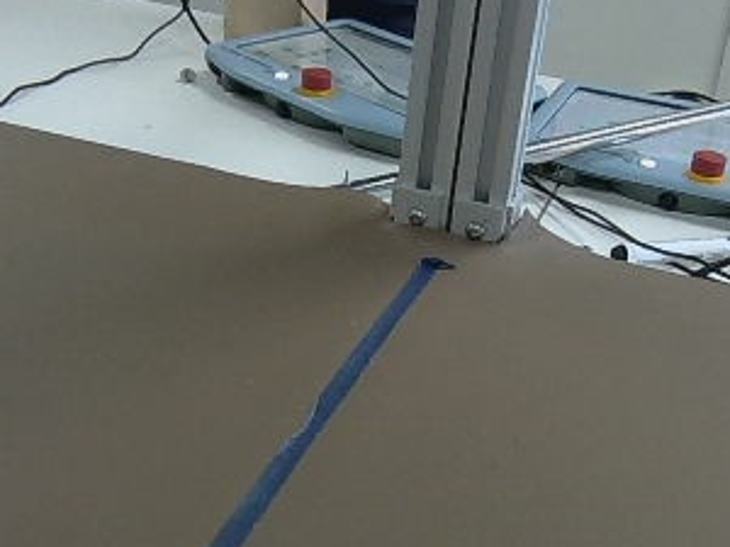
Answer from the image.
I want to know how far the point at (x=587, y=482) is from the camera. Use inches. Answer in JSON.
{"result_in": 16.9}
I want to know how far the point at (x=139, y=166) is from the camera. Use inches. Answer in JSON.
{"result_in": 26.5}
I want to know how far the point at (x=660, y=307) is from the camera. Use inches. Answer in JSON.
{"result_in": 22.4}
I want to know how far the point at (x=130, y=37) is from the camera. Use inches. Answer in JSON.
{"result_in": 50.3}
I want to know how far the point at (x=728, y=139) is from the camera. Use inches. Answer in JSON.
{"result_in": 40.0}
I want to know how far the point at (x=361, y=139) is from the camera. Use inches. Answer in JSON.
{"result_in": 39.5}
